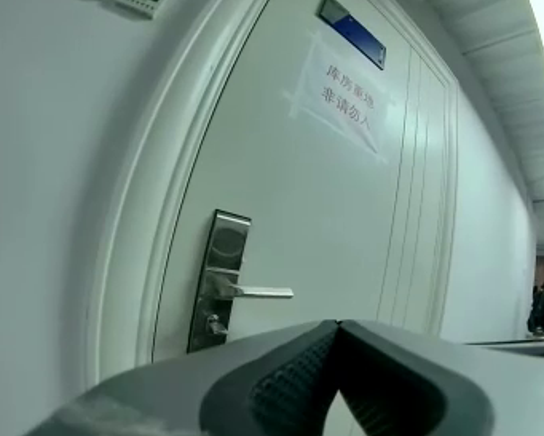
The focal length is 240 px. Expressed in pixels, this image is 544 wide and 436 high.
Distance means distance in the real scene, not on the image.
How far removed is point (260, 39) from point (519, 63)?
1630 millimetres

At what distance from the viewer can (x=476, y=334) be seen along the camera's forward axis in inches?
41.74

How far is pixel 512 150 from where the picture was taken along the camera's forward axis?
1.50 m

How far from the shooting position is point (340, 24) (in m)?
0.55

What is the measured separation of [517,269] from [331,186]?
2.53m

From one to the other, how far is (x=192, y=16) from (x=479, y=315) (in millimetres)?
1834

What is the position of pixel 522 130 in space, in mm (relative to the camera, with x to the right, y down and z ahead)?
(2046, -705, 1242)

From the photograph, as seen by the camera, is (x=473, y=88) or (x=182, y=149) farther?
(x=473, y=88)

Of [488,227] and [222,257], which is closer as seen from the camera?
[222,257]

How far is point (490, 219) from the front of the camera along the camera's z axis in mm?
1115

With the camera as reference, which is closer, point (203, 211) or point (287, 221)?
point (203, 211)

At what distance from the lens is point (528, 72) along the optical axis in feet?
2.63

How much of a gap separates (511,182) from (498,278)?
88.6cm

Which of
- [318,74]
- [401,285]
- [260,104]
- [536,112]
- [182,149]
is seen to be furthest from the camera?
[536,112]

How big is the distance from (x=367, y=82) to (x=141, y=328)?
2.637ft

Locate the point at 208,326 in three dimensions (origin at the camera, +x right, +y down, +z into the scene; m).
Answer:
(-0.122, 0.200, 0.439)

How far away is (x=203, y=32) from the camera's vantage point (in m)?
0.39

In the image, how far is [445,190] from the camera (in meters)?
0.80

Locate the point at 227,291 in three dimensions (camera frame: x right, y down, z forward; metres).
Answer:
(-0.085, 0.136, 0.452)

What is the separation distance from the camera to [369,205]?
0.62 m

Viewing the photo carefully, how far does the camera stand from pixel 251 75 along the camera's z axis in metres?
0.46

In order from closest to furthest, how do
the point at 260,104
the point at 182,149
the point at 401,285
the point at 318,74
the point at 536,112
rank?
1. the point at 182,149
2. the point at 260,104
3. the point at 318,74
4. the point at 401,285
5. the point at 536,112

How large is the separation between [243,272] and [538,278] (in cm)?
522.1
